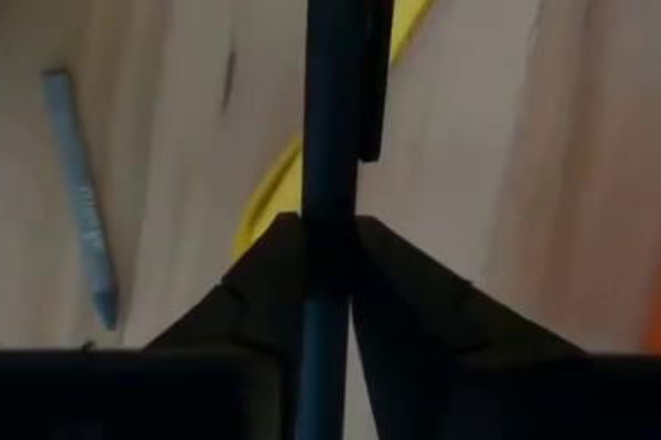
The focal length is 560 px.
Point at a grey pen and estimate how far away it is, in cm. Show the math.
Location: (57, 78)
Edges: (53, 71), (112, 327)
Size in pixels = sqrt((112 - 53)**2 + (327 - 71)**2) = 263 px
True size ~ 8.7 cm
Depth = focal length * true size / size in pixels = 560 * 8.7 / 263 = 18.5 cm
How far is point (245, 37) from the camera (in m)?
0.177
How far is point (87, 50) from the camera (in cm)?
18.0
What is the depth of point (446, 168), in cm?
17.9
